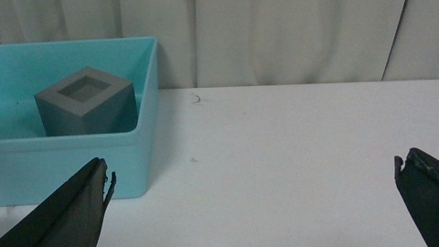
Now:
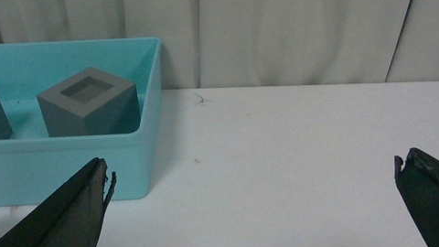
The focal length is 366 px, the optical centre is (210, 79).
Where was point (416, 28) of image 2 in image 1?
[412, 26]
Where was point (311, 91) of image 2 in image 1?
[308, 89]
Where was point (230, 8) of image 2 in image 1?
[227, 7]
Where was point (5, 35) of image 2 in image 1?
[1, 35]
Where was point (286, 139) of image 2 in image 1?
[284, 137]
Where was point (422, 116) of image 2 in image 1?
[419, 114]
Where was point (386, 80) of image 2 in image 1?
[383, 78]
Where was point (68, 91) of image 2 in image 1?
[65, 91]
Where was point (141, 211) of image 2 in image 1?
[138, 210]
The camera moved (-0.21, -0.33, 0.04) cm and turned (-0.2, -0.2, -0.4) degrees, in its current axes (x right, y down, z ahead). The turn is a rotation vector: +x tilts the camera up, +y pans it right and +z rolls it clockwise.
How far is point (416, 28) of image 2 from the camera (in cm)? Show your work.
In image 1: (412, 26)
Lens distortion: small
Without the rotation = (412, 26) rotated by (0.2, 0.2, 0.4) degrees = (414, 26)
Shift in x = 414 − 416 = -2 px, too small to triangulate
Depth ≈ 56.3 cm
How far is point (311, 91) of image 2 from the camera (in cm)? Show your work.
In image 1: (308, 89)
Lens distortion: small
Without the rotation = (308, 89) rotated by (0.2, 0.2, 0.4) degrees = (309, 88)
Shift in y = 88 − 91 = -3 px, too small to triangulate
Depth ≈ 61.4 cm
